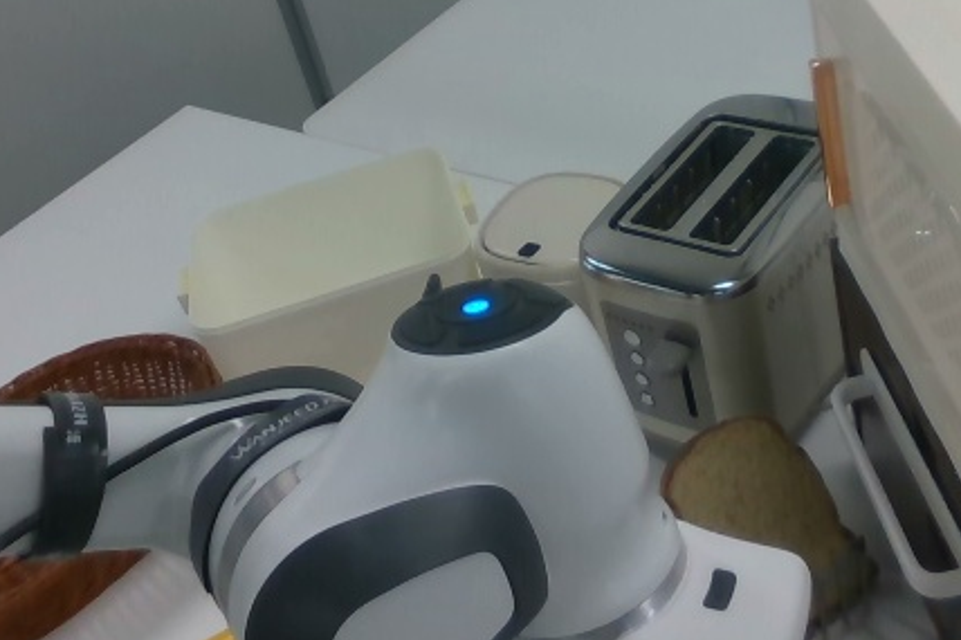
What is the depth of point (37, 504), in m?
0.540
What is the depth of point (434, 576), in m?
0.481
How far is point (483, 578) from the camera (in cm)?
49.2
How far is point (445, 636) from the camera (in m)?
0.490
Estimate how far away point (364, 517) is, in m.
0.489
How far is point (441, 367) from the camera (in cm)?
49.8
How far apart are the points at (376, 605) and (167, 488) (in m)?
0.138
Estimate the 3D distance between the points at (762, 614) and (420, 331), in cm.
17.8
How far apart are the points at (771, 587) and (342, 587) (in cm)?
18.3
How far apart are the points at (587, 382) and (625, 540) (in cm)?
6.9
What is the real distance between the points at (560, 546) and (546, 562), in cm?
0.8
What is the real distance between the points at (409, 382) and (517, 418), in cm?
4.2
